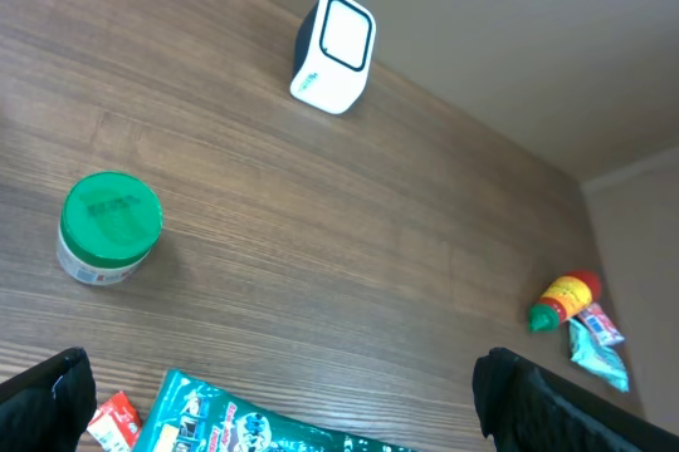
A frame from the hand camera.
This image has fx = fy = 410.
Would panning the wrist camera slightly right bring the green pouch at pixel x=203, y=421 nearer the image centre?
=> No
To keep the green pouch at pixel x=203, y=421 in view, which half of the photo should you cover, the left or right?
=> Right
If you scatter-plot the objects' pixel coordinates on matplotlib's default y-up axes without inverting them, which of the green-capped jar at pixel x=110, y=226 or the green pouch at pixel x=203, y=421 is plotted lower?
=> The green-capped jar
